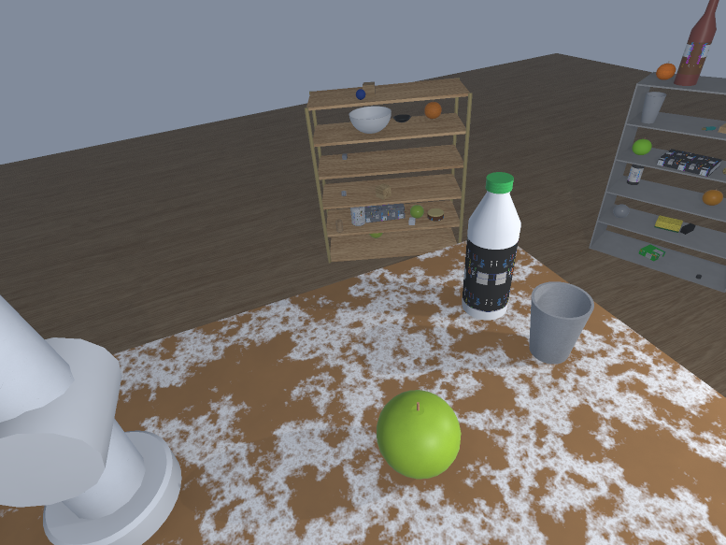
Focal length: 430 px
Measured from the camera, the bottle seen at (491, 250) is 51.9 cm away.
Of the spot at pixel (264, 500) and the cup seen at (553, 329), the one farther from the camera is the cup seen at (553, 329).
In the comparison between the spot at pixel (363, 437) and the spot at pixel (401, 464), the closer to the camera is the spot at pixel (401, 464).
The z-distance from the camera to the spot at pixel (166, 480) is 40.4 cm.
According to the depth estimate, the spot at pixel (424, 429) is 38.3 cm from the camera.
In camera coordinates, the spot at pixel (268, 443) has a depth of 46.3 cm.
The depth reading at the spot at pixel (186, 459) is 45.5 cm.
